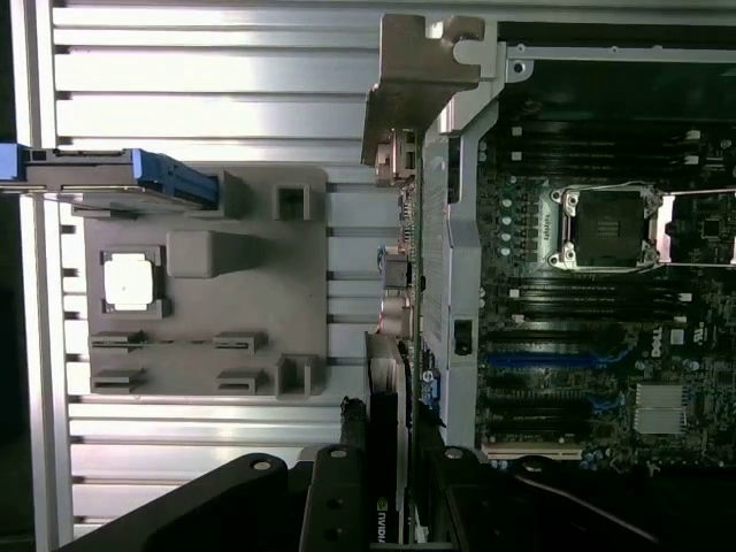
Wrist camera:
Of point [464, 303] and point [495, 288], point [464, 303] is higher.
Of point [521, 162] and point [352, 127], point [352, 127] is lower.
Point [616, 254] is 1.8 cm above the table.
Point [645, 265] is 1.9 cm above the table.
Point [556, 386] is 1.5 cm above the table.
